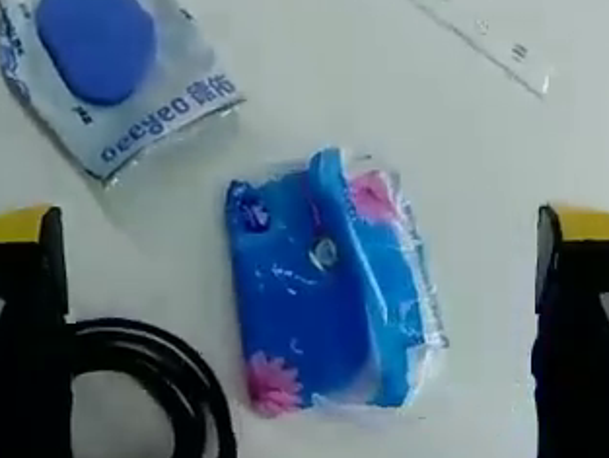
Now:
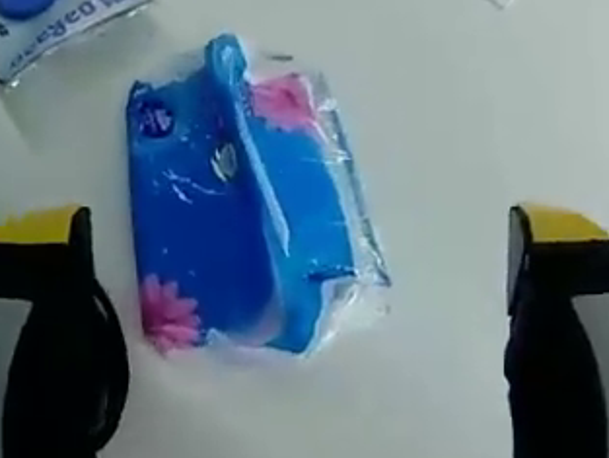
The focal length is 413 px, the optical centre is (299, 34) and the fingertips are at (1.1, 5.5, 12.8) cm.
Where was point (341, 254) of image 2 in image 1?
[416, 324]
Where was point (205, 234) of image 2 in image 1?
[307, 316]
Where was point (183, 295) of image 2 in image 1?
[287, 367]
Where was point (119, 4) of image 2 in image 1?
[211, 103]
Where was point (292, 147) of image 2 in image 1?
[377, 237]
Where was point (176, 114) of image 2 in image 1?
[271, 210]
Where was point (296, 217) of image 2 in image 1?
[388, 295]
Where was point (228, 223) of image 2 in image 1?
[328, 305]
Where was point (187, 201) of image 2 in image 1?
[291, 292]
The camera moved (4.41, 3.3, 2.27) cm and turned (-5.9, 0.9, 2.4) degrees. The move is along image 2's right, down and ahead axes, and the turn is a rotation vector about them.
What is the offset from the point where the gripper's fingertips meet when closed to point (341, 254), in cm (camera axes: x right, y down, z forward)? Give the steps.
In image 1: (416, 324)
Lens distortion: too large to triangulate
Estimated depth: about 14.9 cm
Right of the camera: about 1.7 cm
Down from the camera: about 8.9 cm
Offset = (right, down, depth) - fingertips = (1.7, 8.9, 14.9) - (1.1, 5.5, 12.8) = (0.6, 3.4, 2.1) cm
Between the fingers? no
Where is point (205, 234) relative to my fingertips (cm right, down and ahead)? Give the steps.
In image 1: (307, 316)
Lens distortion: too large to triangulate
Estimated depth: about 14.7 cm
Right of the camera: about -3.7 cm
Down from the camera: about 7.9 cm
Offset = (right, down, depth) - fingertips = (-3.7, 7.9, 14.7) - (1.1, 5.5, 12.8) = (-4.8, 2.4, 1.9) cm
Between the fingers? no
